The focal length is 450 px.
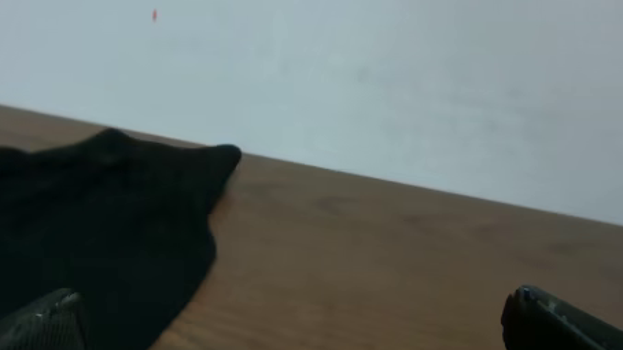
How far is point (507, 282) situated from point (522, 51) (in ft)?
0.970

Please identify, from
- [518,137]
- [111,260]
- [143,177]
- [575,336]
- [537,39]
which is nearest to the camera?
[575,336]

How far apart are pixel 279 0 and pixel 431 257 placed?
35.9 cm

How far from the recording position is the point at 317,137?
0.632 metres

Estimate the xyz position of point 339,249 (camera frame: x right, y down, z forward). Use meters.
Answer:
(0.030, 0.079, 0.481)

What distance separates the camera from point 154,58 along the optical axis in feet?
1.908

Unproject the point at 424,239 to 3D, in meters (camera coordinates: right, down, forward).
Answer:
(0.134, 0.076, 0.537)

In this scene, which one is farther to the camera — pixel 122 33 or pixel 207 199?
pixel 122 33

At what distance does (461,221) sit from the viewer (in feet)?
1.960

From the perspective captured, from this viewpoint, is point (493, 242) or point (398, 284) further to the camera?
point (493, 242)

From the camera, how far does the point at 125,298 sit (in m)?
0.344

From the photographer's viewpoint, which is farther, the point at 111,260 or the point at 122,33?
the point at 122,33

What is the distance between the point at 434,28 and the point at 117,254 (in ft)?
1.482

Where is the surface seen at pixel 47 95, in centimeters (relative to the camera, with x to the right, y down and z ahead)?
(-36.9, -11.1, 60.4)

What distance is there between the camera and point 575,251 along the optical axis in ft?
1.945

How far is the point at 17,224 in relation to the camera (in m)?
0.382

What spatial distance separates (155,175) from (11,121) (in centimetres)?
24.8

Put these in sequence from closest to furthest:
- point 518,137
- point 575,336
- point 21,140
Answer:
point 575,336
point 21,140
point 518,137

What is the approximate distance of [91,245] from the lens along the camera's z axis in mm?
381

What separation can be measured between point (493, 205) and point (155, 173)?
18.65 inches

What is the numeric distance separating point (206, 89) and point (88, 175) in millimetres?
207

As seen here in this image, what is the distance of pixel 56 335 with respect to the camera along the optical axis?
0.277 feet

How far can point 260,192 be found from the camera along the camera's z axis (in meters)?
0.549
